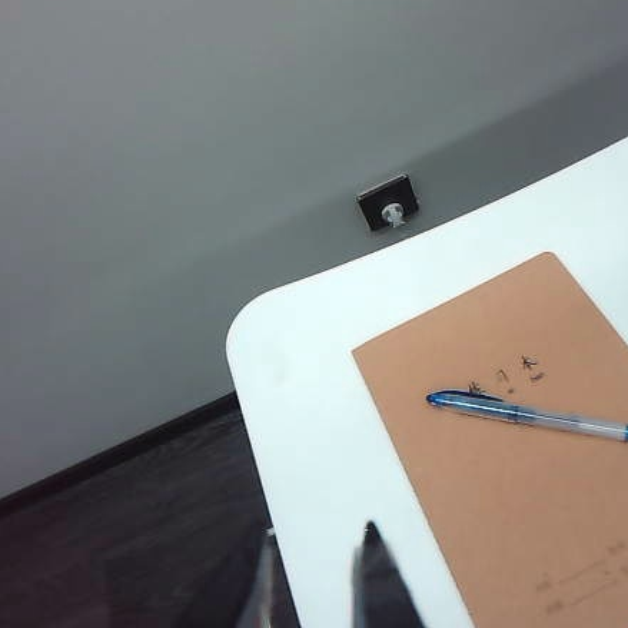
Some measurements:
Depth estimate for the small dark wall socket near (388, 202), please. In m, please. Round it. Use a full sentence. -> The small dark wall socket near (388, 202) sits 1.04 m from the camera.
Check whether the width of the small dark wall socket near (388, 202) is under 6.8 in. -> yes
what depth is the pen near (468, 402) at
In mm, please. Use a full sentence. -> Seen from the camera, the pen near (468, 402) lies at a depth of 463 mm.
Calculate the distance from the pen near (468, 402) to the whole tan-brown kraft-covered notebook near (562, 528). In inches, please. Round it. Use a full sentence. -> Measured in 3D, the distance from the pen near (468, 402) to the whole tan-brown kraft-covered notebook near (562, 528) is 4 in.
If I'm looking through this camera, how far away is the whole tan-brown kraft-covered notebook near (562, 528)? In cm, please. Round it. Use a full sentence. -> The distance from the camera to the whole tan-brown kraft-covered notebook near (562, 528) is 41 cm.
